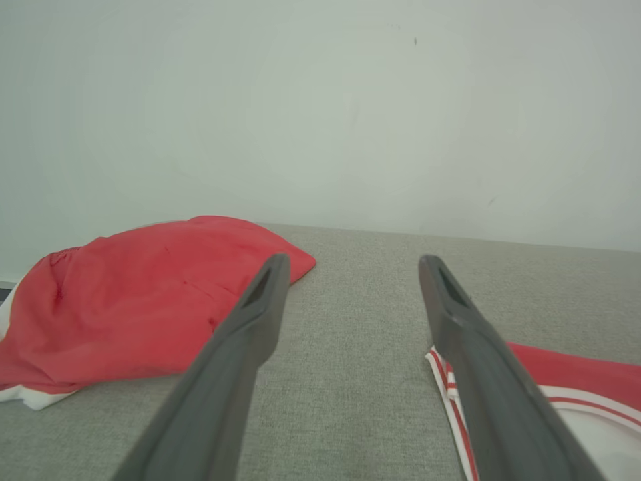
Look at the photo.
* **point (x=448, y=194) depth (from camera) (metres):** 0.586
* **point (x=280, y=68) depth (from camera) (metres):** 0.519
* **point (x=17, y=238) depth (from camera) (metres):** 0.736
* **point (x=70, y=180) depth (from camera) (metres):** 0.651
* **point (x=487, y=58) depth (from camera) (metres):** 0.481
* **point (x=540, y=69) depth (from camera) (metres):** 0.479
